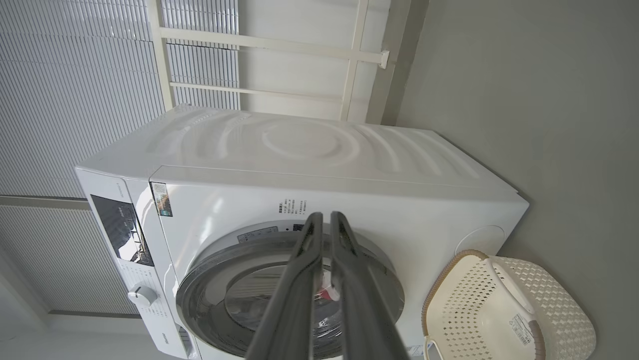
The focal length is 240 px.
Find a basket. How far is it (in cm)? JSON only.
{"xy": [549, 300], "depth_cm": 37.6}
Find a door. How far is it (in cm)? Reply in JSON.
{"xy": [200, 284], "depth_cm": 46.2}
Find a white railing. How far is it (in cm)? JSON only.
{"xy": [280, 45], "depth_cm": 110.6}
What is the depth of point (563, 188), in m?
0.436
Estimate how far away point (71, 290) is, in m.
1.934
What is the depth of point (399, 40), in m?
1.029
